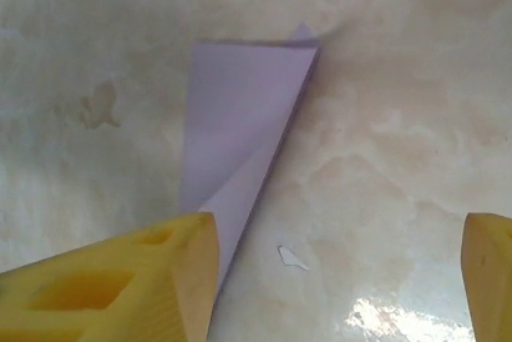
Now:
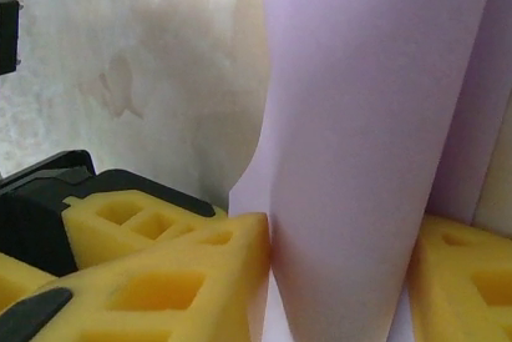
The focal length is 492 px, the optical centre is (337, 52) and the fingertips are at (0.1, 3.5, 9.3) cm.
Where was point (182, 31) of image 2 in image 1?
[167, 68]
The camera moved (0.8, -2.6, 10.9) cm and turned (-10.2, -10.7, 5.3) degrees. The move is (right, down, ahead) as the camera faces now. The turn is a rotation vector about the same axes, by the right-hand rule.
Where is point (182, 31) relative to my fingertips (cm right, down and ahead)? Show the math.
Match in image 1: (167, 68)
Lens distortion: small
Without the rotation = (167, 68) rotated by (10.2, 10.7, -5.3) degrees = (262, -8)
Disparity in x = 262 − 182 = 80 px
Pixels from centre = 262 − 337 = -75 px
Depth = (focal length × move right − pixels from centre × move ahead) / disparity = (492 × 0.8 − (-75) × 10.9) / 80 = (393.6 − (-817.5)) / 80 = 1211.1 / 80 = 15.1 cm
Right of the camera = (x − centre x) × depth / focal length = (182 − 337) × 15.1 / 492 = -4.8 cm
Down from the camera = (y − centre y) × depth / focal length = (31 − 52) × 15.1 / 492 = -0.6 cm
Offset = (right, down, depth) − fingertips = (-4.8, -0.6, 15.1) − (0.1, 3.5, 9.3) = (-4.9, -4.1, 5.8) cm
If I closed now, would that point be between the fingertips? no
